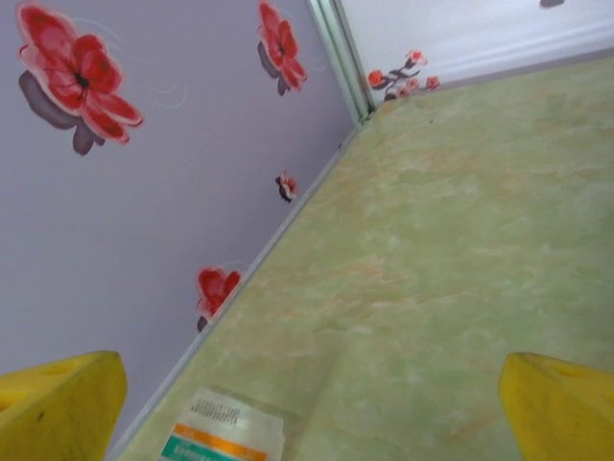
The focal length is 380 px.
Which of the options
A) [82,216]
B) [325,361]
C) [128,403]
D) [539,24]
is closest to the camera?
[325,361]

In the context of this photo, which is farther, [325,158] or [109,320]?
[325,158]

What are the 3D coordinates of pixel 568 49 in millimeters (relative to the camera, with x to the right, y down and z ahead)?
(324, -224, 463)

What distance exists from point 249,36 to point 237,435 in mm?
438

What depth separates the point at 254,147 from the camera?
0.48m

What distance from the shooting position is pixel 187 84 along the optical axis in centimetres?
40.2

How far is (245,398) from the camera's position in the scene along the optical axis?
0.896 ft

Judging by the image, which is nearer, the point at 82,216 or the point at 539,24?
the point at 82,216

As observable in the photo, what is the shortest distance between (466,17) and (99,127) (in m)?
0.47

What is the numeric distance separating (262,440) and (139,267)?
0.697 ft

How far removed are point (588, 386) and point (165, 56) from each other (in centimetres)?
42.2

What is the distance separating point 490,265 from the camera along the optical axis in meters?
0.27

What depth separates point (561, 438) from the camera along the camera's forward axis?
0.07 m

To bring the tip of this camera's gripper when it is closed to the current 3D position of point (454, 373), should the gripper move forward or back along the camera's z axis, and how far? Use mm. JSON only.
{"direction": "forward", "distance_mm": 129}

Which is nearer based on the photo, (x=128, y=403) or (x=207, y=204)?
(x=128, y=403)

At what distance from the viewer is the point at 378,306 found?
286 mm

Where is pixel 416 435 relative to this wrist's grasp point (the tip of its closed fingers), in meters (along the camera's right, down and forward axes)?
(0.059, 0.083, 0.111)

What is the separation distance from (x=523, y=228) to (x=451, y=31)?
14.11 inches

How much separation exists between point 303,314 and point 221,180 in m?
0.21

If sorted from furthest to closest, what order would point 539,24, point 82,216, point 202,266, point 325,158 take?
point 325,158
point 539,24
point 202,266
point 82,216

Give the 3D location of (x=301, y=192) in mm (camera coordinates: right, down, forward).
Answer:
(-8, -55, 554)

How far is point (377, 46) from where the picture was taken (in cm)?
57.9

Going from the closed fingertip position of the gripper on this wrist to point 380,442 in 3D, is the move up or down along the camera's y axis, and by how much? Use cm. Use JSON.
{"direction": "down", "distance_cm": 9.0}

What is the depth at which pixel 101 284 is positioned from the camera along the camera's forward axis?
340mm

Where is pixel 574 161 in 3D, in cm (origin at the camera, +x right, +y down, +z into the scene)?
(22.7, -5.8, 31.7)

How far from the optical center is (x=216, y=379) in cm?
29.8

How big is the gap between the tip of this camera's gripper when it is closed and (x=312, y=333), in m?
0.20
